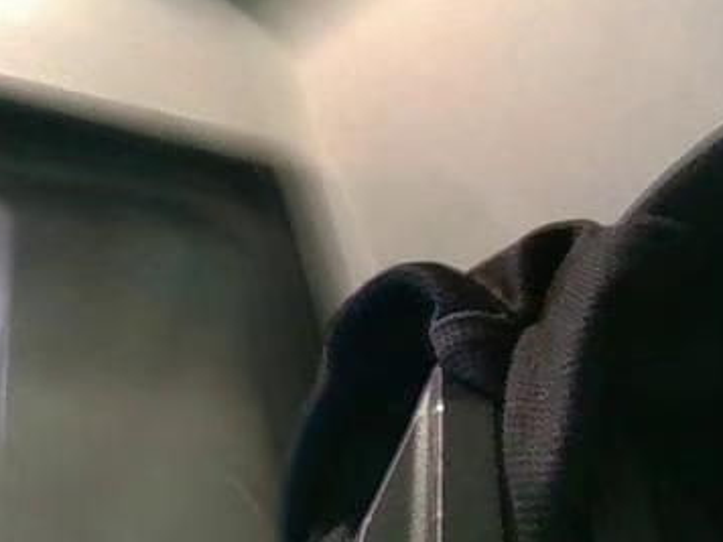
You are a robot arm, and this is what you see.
Operator: How far into the scene is the point at (486,514), counting from the camera?
a) 7.1 cm
b) 4.0 cm
Robot: a
Operator: Looking at this photo, what's the depth of the point at (386,368)?
a) 20.4 cm
b) 11.2 cm
Robot: b
Operator: Need depth of the point at (543,337) from the camera.
a) 17.6 cm
b) 8.3 cm
Robot: b
Operator: Is the separation between the point at (547,352) and the camera under 18 cm?
a) Yes
b) No
Robot: a
Operator: what is distance of the point at (524,447) to the camera
a) 7.4 cm
b) 5.2 cm
Robot: a
Operator: How far apart, point to point, are the point at (547,352) and the point at (486,514)?
a) 4.8 cm
b) 1.8 cm
c) 2.9 cm
d) 7.9 cm
Robot: b
